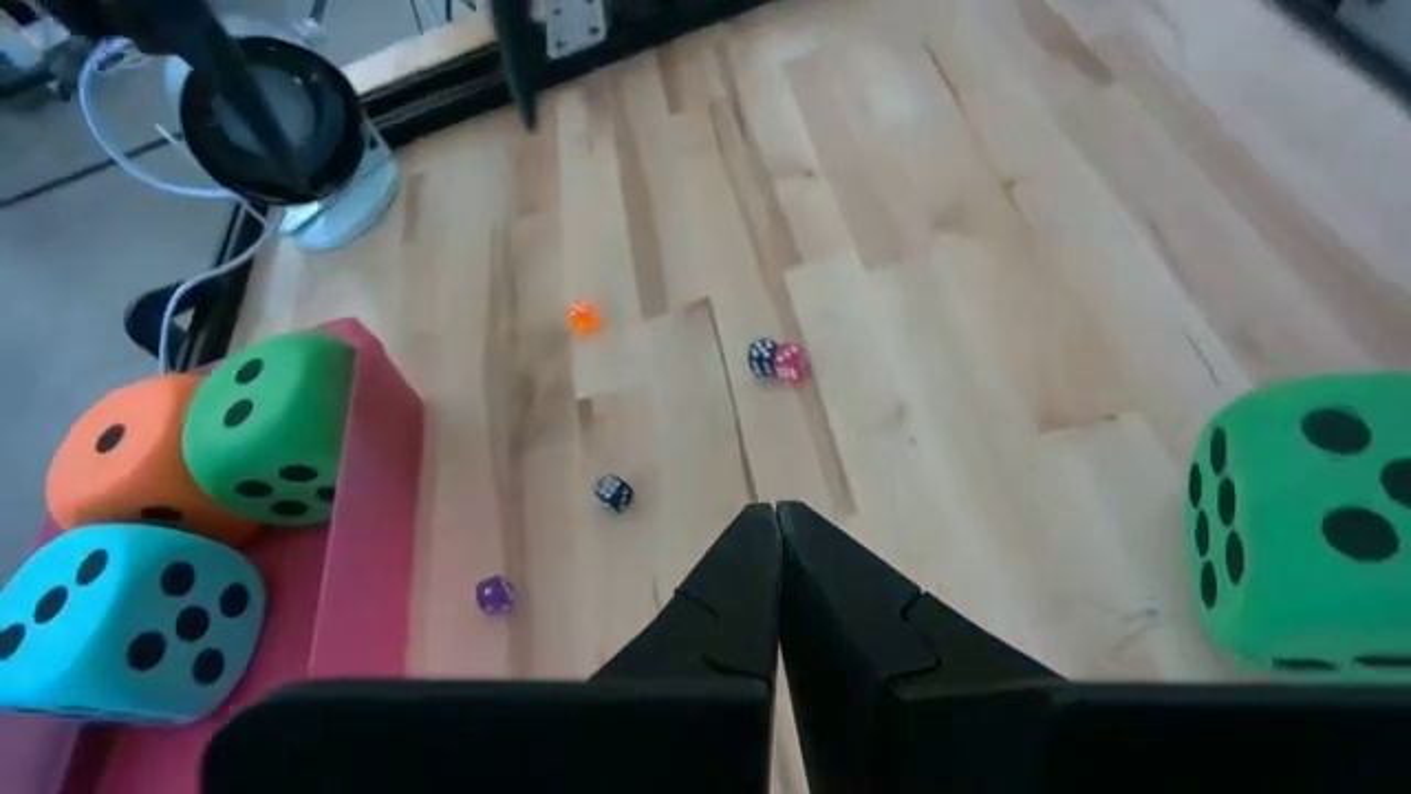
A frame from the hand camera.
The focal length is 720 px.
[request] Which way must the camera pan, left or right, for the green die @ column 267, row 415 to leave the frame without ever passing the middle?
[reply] right
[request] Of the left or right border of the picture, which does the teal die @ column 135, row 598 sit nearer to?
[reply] left
